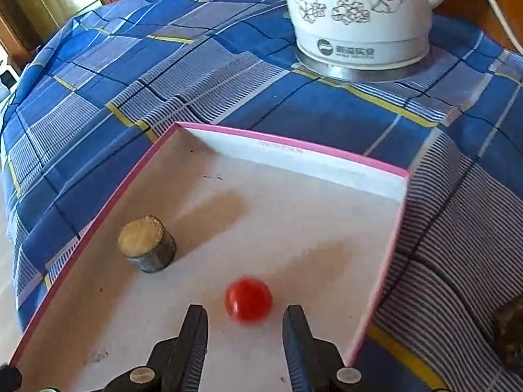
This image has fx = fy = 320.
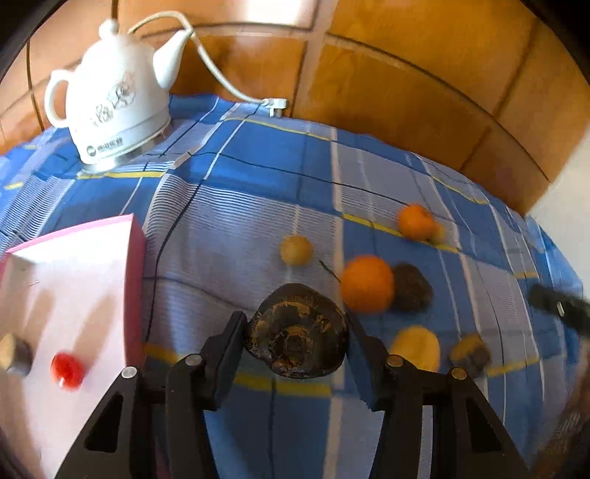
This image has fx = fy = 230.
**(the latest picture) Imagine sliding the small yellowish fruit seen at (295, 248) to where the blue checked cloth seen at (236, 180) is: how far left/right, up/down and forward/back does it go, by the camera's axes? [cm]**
5.8 cm to the left, 6.9 cm up, 4.8 cm forward

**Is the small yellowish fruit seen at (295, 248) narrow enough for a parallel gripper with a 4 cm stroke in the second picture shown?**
yes

